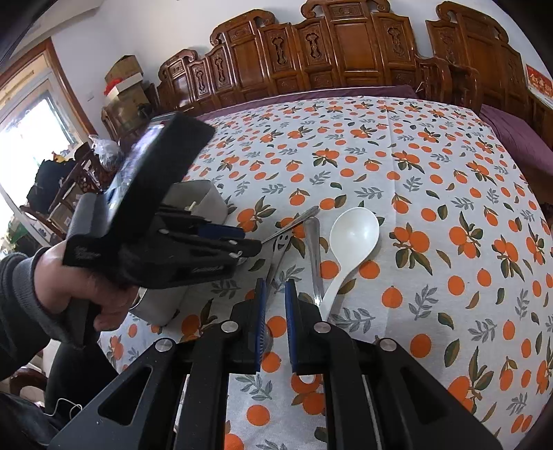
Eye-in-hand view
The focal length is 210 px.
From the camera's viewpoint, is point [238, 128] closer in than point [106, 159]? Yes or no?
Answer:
Yes.
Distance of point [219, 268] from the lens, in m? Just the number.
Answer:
0.138
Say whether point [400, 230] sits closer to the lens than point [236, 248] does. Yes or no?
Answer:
No.
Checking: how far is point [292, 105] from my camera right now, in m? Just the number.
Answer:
0.576
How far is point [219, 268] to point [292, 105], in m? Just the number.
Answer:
0.615
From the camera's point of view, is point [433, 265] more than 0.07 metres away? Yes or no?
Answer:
Yes.
